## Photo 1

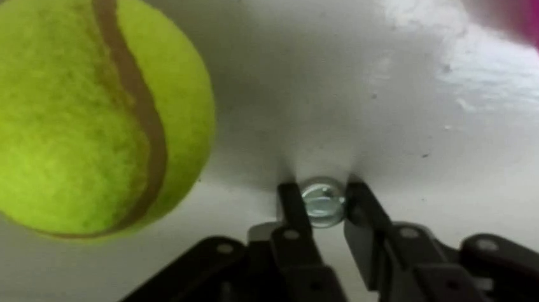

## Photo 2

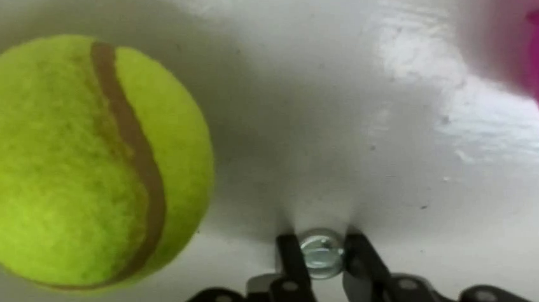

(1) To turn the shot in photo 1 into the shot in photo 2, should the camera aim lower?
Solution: No
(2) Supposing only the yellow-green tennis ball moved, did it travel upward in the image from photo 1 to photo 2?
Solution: No
